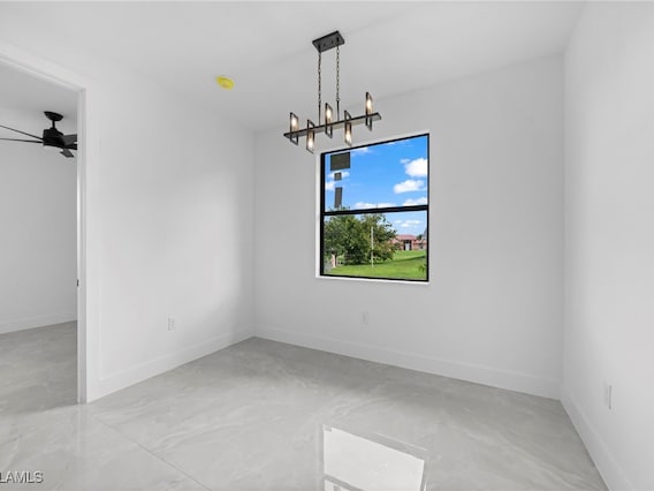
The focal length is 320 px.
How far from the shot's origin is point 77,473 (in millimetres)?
1683

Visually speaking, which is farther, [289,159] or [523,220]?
[289,159]

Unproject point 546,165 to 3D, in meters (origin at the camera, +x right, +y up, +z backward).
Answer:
(1.69, 0.61, -2.46)

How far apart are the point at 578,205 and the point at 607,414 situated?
1.22m

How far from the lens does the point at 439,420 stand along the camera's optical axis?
7.11 ft

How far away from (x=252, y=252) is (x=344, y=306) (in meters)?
1.43

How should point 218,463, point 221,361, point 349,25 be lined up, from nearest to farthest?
point 218,463 → point 349,25 → point 221,361

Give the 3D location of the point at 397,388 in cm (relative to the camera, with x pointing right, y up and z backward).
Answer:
(58, -118, -265)

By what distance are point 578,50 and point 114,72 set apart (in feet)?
11.2

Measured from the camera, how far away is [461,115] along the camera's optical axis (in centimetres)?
281

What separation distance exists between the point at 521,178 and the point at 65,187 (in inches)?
239

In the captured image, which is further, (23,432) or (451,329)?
(451,329)

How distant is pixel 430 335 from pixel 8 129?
5369mm

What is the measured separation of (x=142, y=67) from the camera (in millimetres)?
2740

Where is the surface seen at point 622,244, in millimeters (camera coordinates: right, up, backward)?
(1356, 2, -1461)

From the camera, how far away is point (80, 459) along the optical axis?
180 cm

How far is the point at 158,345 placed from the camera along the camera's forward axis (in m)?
3.02

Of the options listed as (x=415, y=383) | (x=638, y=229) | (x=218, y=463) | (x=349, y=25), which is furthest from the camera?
(x=415, y=383)

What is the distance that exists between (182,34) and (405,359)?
3228mm

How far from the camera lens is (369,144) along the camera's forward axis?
3.40 meters

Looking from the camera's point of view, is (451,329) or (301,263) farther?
(301,263)

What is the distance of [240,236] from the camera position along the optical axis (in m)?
3.96

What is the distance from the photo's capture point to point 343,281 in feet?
11.5
